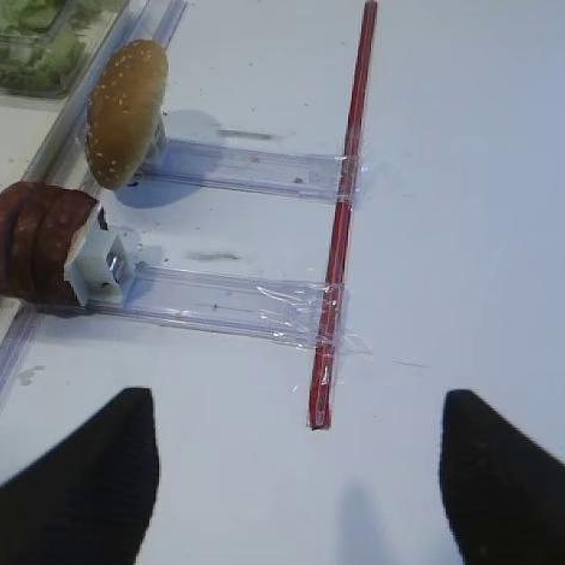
- TCP to the patties along tool axis: 17.9 cm
- the patties side relative to gripper (left/right): left
